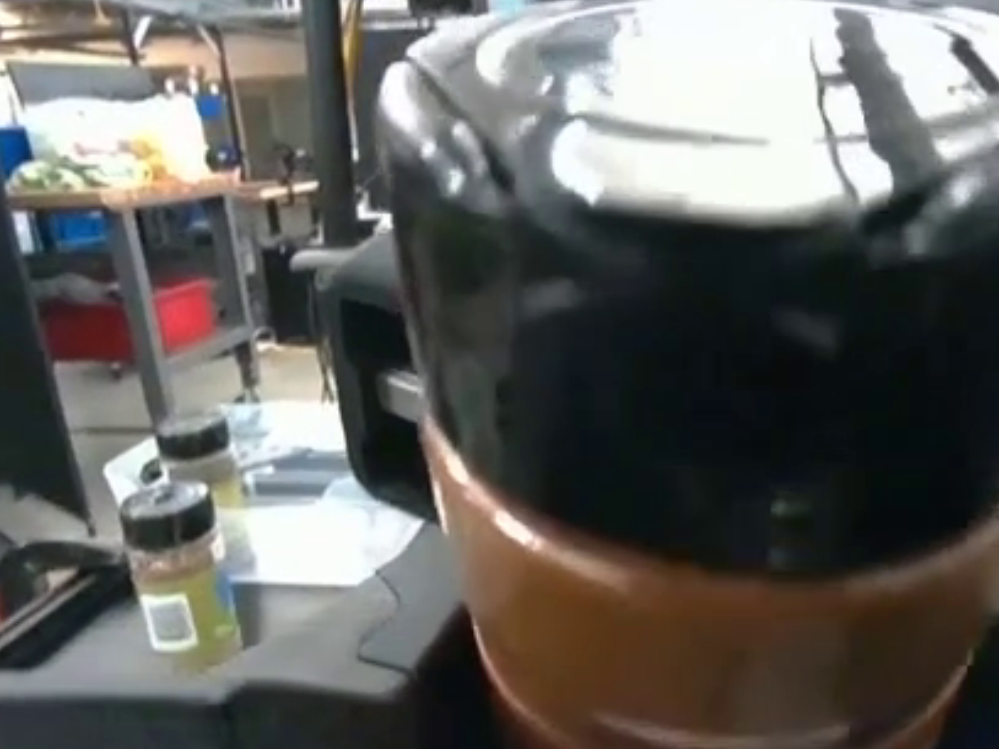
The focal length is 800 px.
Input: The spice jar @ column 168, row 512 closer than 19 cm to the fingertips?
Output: No.
